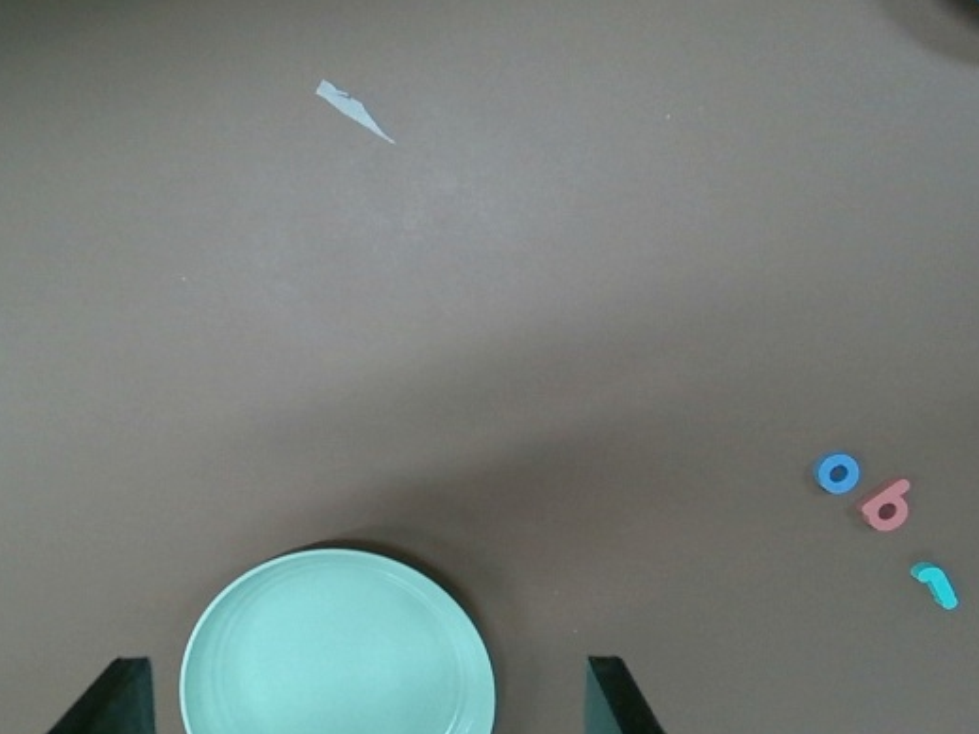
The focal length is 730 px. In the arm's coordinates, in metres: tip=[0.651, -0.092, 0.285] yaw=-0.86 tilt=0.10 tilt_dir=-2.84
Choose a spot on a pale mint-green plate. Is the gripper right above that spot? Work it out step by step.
Pale mint-green plate: at (338, 680)
Spot straight below the gripper: (418, 415)
Error right in the picture ≈ -0.054 m
Error up in the picture ≈ -0.174 m
Picture right, in the arm's axes = (cos(yaw), sin(yaw)) = (cos(-0.86), sin(-0.86)) = (0.652, -0.758)
Picture up, in the arm's axes = (-sin(yaw), cos(yaw)) = (0.758, 0.652)
Move = error right * picture right + error up * picture up = -0.054 * (0.652, -0.758) + (-0.174) * (0.758, 0.652) = (-0.167, -0.073) m
New position = tip + move = (0.651, -0.092) + (-0.167, -0.073) = (0.484, -0.165) m
Distance to move = sqrt((-0.167)^2 + (-0.073)^2) = 0.182 m
Lined up (within 0.02 m)? 0.182 >= 0.02, so no
